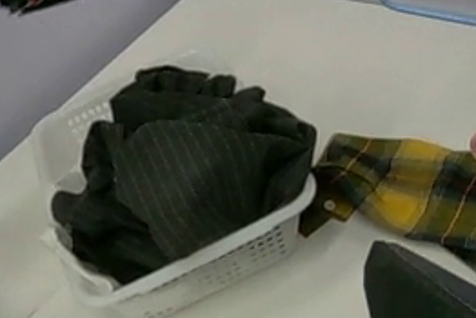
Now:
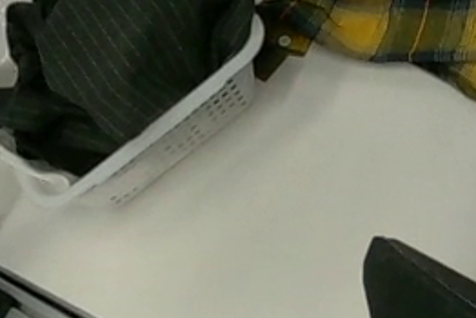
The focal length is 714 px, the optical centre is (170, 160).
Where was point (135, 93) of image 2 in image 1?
[193, 218]
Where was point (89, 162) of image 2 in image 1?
[134, 274]
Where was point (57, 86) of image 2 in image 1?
[125, 198]
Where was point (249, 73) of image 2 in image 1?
[294, 225]
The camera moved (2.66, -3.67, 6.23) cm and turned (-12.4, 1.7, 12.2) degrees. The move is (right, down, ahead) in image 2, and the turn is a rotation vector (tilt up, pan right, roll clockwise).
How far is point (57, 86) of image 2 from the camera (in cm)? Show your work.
Same point in image 1: (125, 198)
Lens distortion: small
Corrected for the turn = (125, 198) rotated by (12.4, -1.7, -12.2) degrees = (96, 55)
Disparity in x = 96 − 57 = 39 px
Pixels from centre = 96 − 170 = -74 px
Depth = (focal length × move right − pixels from centre × move ahead) ÷ disparity = (714 × 2.66 − (-74) × 6.23) ÷ 39 = (1899.24 − (-461.02)) ÷ 39 = 2360.26 ÷ 39 = 60.5 cm
